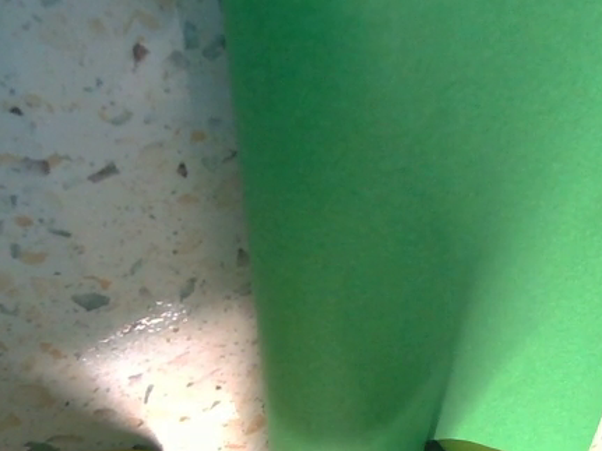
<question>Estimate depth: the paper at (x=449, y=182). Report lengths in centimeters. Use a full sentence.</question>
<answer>The depth of the paper at (x=449, y=182) is 7.8 centimeters.</answer>
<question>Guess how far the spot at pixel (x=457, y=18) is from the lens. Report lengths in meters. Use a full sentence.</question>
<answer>The spot at pixel (x=457, y=18) is at a depth of 0.068 meters.</answer>
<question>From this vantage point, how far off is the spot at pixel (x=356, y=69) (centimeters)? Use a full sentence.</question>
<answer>In this image, the depth of the spot at pixel (x=356, y=69) is roughly 6.5 centimeters.</answer>
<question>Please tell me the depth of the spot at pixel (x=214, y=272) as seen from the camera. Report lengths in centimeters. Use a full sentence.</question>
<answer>From the lens, the spot at pixel (x=214, y=272) is about 7.5 centimeters away.</answer>
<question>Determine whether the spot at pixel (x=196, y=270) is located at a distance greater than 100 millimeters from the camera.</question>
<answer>No</answer>
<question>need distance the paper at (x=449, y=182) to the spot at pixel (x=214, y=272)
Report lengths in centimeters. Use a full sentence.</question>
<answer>The paper at (x=449, y=182) and the spot at pixel (x=214, y=272) sit about 3.5 centimeters from each other.</answer>
